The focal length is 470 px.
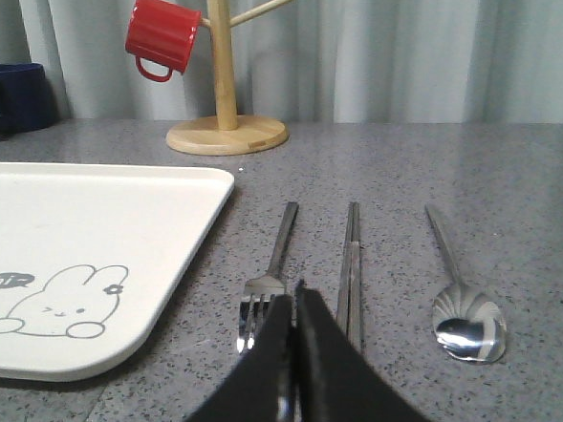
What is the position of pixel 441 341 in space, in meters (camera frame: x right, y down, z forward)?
(0.082, 0.067, 0.244)

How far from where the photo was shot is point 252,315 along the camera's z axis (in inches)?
9.64

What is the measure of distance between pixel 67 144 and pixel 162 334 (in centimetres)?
39.9

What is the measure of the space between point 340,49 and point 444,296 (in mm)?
424

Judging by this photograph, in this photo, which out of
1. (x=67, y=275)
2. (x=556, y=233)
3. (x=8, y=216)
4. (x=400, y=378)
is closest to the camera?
(x=400, y=378)

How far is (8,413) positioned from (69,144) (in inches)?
16.57

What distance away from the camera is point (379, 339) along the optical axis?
0.248m

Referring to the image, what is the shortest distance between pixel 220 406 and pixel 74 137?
59.6 centimetres

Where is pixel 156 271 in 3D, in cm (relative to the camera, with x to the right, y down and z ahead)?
(-8.1, 3.9, 30.9)

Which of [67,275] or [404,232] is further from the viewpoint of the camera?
[404,232]

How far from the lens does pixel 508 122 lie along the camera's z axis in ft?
2.079

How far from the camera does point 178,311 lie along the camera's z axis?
0.273 metres

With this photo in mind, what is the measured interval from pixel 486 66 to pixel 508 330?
0.461 meters

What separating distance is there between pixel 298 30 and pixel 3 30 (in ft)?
1.419

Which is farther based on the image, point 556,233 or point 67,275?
point 556,233

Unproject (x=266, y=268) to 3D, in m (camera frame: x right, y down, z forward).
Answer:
(-0.010, 0.038, 0.314)

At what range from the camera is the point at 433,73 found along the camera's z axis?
2.035ft

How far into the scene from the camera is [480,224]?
364 millimetres

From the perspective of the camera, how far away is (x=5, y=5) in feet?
2.225

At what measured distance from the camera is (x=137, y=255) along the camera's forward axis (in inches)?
12.95

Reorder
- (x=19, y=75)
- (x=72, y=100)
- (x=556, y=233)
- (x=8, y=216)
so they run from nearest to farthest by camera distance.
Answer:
(x=556, y=233), (x=8, y=216), (x=19, y=75), (x=72, y=100)

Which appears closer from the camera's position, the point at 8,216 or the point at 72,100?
the point at 8,216

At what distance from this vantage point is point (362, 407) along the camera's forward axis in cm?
6.8
